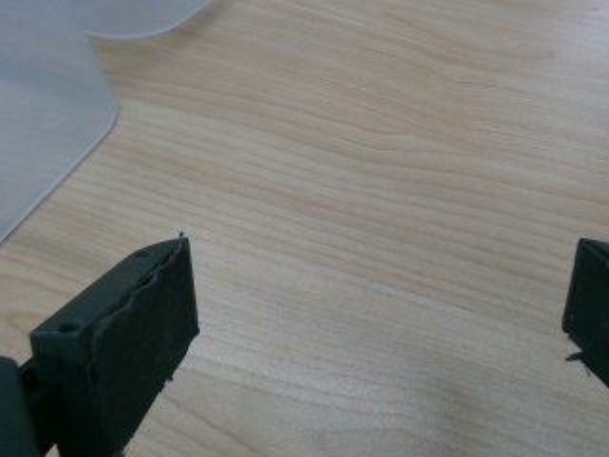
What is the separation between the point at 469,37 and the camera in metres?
0.238

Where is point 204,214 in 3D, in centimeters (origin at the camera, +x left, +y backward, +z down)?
(4.0, -17.4, -0.6)

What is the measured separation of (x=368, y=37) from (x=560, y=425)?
0.703 ft

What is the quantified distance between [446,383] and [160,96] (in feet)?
0.612

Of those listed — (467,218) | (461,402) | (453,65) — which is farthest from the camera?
(453,65)

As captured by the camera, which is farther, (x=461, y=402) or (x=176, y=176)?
(x=176, y=176)

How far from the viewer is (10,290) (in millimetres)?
159

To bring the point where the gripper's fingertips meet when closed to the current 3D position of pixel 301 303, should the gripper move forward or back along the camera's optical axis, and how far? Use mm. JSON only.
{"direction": "forward", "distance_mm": 40}

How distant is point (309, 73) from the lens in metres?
0.222

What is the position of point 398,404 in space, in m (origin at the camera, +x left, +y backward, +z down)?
(-0.031, -0.131, 0.057)

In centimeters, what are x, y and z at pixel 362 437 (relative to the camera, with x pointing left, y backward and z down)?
(-1.8, -12.7, 6.5)

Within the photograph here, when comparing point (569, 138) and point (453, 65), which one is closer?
point (569, 138)

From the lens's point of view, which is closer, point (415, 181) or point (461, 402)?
point (461, 402)

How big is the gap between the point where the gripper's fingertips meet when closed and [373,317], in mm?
45

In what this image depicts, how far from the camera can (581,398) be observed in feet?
0.422

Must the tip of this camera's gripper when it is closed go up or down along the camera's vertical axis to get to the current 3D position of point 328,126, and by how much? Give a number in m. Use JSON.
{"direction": "up", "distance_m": 0.056}

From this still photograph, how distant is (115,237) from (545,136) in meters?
0.200

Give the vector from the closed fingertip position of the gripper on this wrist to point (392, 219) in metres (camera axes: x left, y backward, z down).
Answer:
(-0.018, -0.059, -0.010)

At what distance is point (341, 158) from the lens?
18.9 cm

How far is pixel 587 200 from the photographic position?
6.74 inches

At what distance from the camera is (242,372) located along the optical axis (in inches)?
5.48

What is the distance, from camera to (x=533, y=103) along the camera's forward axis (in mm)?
206

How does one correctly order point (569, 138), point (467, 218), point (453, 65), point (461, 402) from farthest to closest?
point (453, 65)
point (569, 138)
point (467, 218)
point (461, 402)

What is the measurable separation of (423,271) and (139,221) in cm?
11.5

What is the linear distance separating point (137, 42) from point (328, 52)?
107 millimetres

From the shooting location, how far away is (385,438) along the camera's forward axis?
126mm

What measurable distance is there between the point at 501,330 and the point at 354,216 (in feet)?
0.233
